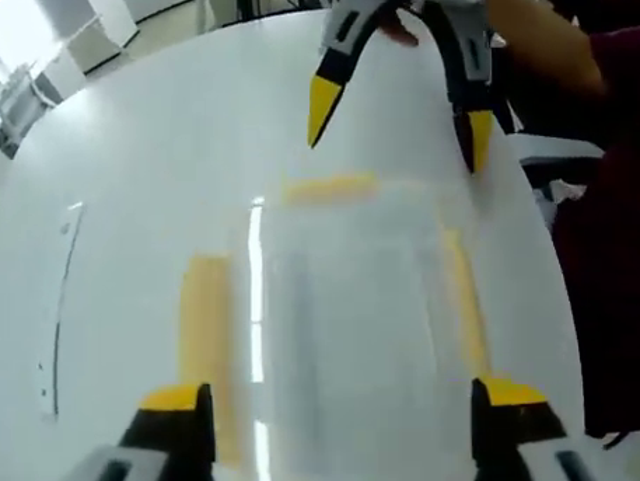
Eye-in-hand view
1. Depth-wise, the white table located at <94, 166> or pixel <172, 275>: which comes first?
pixel <172, 275>
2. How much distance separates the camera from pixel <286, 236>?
26.3 cm
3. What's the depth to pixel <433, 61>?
36.2 cm
